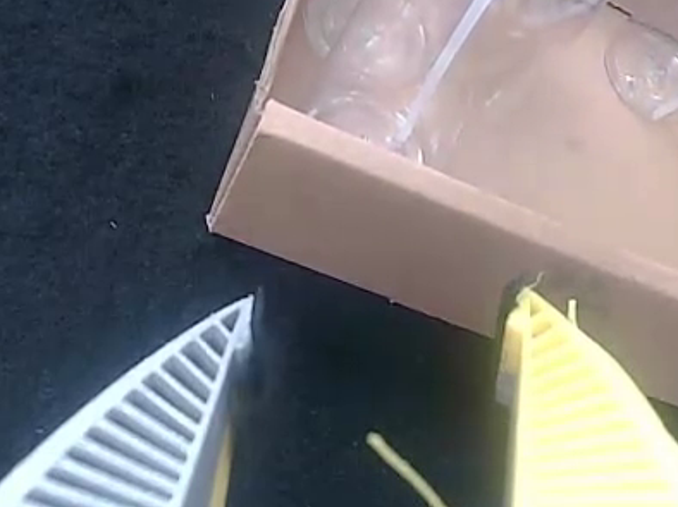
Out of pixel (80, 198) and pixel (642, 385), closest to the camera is pixel (80, 198).
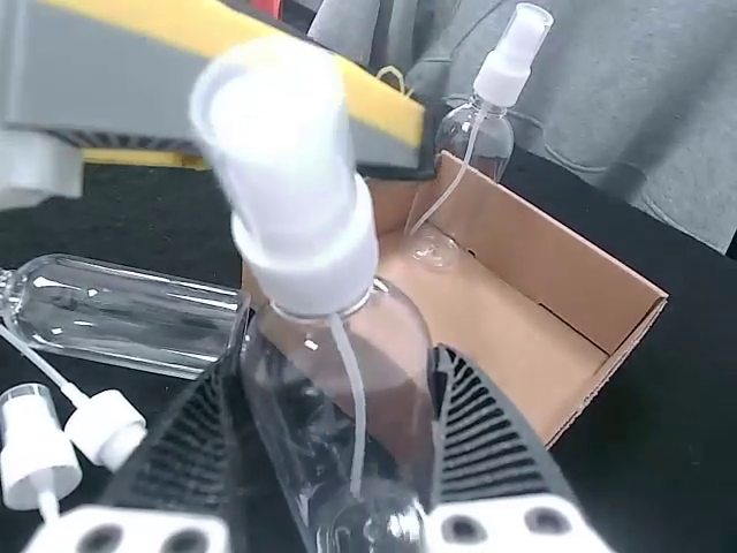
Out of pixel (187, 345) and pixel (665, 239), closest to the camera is pixel (187, 345).
